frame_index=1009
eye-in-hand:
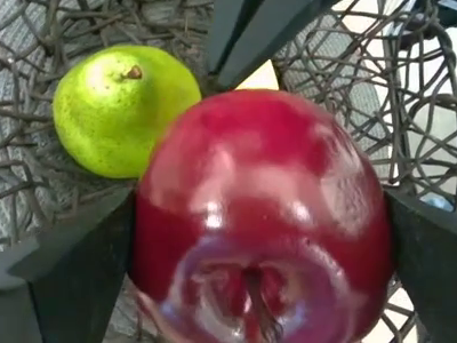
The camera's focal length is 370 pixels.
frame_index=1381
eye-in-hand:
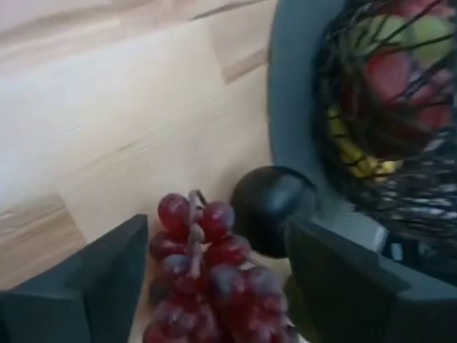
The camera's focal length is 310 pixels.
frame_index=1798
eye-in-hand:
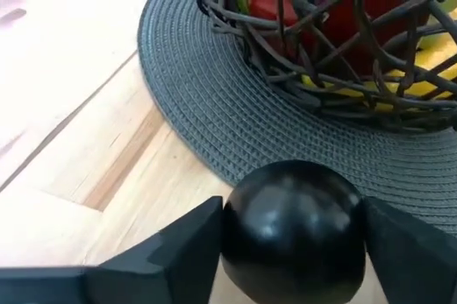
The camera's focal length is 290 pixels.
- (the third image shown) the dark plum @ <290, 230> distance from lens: 9.2 centimetres.
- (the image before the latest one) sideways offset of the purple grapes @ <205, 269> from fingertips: 0.3 centimetres left.
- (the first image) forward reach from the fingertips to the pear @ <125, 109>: 6.6 centimetres.
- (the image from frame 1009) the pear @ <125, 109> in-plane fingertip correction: 5.6 centimetres left, 1.2 centimetres up.
